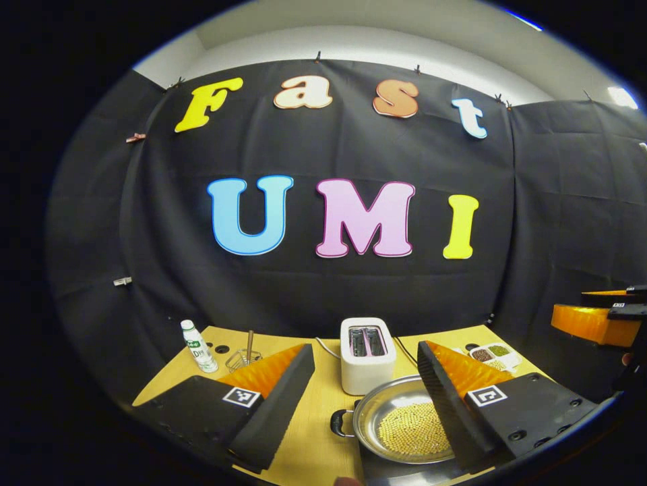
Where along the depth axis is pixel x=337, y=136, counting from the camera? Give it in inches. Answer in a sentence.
Judging by eye, pixel x=337, y=136 is 28.4 inches from the camera.

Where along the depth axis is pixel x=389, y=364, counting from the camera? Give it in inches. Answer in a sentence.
Judging by eye, pixel x=389, y=364 is 15.0 inches from the camera.

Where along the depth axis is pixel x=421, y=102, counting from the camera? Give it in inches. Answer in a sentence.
Judging by eye, pixel x=421, y=102 is 27.2 inches from the camera.

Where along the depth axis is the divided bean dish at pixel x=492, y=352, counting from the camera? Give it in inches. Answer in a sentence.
Judging by eye, the divided bean dish at pixel x=492, y=352 is 16.3 inches from the camera.

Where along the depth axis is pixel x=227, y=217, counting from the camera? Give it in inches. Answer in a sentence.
Judging by eye, pixel x=227, y=217 is 29.8 inches from the camera.

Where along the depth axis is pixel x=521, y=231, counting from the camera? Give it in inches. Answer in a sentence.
Judging by eye, pixel x=521, y=231 is 27.5 inches from the camera.

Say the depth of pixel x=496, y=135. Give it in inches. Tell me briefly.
The camera depth at pixel x=496, y=135 is 27.1 inches.

